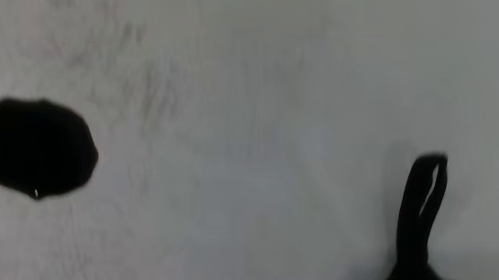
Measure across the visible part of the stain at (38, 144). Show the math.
True size ≈ 3.7 cm
Endpoints: (19, 192), (56, 103)
Apparent size = √((56 − 19)² + (192 − 103)²) = 96 px
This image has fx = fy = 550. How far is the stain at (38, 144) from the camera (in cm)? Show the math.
Distance = focal length × true size ÷ apparent size = 550 × 3.7 ÷ 96 = 21.2 cm
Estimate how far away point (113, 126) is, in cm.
21.7
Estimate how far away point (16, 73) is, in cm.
21.7
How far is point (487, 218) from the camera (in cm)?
23.4
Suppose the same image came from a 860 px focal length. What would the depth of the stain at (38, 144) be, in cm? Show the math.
Distance = focal length × true size ÷ apparent size = 860 × 3.7 ÷ 96 = 33.1 cm
